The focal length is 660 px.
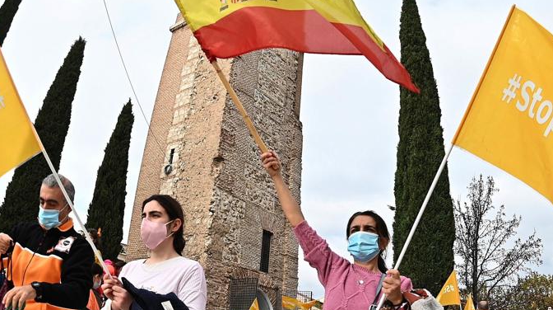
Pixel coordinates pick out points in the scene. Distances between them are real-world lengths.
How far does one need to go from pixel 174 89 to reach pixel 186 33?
106 inches

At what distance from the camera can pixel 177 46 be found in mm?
28621

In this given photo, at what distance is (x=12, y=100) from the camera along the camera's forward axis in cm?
385

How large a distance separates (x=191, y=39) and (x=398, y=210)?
12.8 meters

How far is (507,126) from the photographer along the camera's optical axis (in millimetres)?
3626

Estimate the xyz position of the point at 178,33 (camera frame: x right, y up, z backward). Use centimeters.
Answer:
(-427, 532, -2887)

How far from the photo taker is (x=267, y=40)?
442 cm

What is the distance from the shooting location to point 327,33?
4510mm

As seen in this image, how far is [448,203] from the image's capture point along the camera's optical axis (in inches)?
785

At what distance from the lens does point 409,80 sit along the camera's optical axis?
4.38 m

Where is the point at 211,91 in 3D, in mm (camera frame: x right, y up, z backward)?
(-2501, 2476, -25529)

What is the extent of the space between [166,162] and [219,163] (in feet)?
9.78

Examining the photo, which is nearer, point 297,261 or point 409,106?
point 409,106

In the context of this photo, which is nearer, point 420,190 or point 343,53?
point 343,53

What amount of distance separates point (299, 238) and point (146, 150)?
23882 millimetres

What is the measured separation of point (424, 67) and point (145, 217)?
19845 millimetres

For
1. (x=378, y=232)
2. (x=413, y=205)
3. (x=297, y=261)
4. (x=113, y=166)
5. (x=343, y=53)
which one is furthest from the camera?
(x=297, y=261)

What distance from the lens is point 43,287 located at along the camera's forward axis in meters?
3.42

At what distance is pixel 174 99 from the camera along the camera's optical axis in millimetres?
27239

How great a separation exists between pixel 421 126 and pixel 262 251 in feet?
27.5

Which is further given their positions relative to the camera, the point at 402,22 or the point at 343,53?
the point at 402,22

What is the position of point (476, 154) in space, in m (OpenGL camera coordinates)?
(1.11, 0.00, -3.58)

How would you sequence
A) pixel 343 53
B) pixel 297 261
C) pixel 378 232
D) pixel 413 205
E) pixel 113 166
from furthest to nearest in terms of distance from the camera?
pixel 297 261
pixel 113 166
pixel 413 205
pixel 343 53
pixel 378 232
